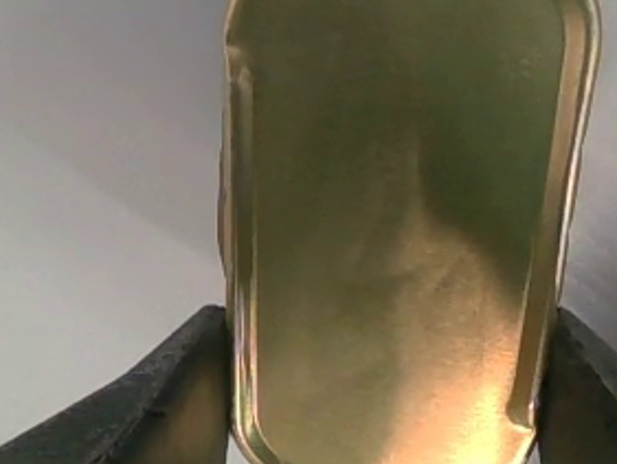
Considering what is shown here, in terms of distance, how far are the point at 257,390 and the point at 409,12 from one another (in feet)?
0.204

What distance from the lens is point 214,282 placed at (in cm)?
19.3

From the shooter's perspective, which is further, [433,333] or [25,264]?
[25,264]

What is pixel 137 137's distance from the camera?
18.3cm

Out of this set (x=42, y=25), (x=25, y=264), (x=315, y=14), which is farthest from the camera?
(x=25, y=264)

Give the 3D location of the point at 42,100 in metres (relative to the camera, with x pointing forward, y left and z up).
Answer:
(0.183, 0.054, 0.027)

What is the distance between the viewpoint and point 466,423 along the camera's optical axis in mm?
133

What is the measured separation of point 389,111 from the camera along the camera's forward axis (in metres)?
0.117

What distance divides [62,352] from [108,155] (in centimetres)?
5.3

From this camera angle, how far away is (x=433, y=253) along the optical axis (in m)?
0.123

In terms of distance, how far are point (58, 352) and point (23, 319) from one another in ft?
0.036

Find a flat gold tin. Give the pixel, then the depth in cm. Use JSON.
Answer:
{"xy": [402, 183], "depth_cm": 12.0}

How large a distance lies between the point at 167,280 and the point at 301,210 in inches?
3.09

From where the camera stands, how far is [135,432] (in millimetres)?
93

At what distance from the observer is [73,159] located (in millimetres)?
188

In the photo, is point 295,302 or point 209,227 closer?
point 295,302

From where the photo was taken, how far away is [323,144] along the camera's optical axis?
0.120 metres

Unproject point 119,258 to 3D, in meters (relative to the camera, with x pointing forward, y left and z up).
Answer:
(0.195, 0.041, -0.006)
